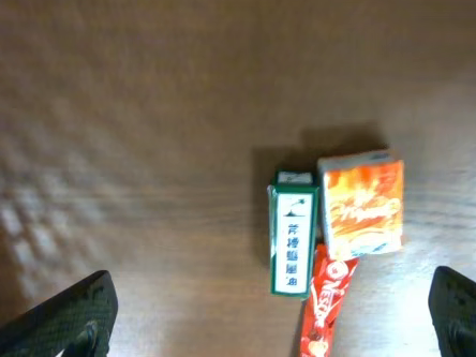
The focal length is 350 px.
Coming at the red packet seen at column 332, row 271 from the side opposite the gripper: is that from the right or left in the image?
=> right
Should the gripper head left in the camera's view if it wants to get sideways closer to the red packet seen at column 332, row 271?
=> no
